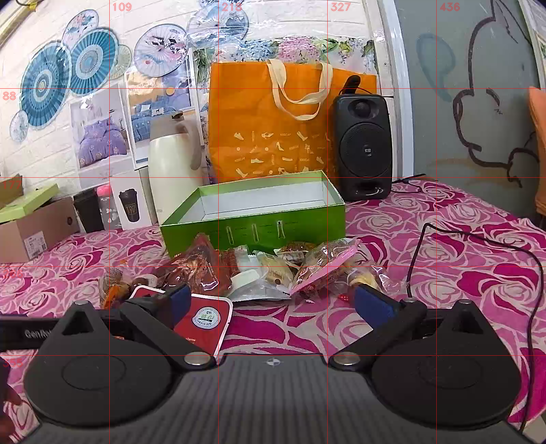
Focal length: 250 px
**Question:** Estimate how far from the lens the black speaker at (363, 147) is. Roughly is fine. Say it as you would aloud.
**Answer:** Forty-nine centimetres

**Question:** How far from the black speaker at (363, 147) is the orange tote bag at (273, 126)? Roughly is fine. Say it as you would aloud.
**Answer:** Twenty-one centimetres

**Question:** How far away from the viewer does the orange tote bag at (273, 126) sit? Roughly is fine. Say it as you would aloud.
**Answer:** Fifty-six centimetres

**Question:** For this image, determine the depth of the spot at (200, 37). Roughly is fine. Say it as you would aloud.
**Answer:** Fifty-two centimetres

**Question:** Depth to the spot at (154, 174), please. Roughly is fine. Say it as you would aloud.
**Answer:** Fifty-four centimetres

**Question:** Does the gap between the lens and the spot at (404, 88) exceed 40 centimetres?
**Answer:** Yes

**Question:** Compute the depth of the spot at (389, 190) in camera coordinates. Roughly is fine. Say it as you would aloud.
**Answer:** Fifty-three centimetres

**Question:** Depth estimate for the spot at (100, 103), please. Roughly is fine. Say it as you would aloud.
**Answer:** Fifty-five centimetres

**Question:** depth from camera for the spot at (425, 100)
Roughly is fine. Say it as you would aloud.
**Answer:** Fifty-nine centimetres

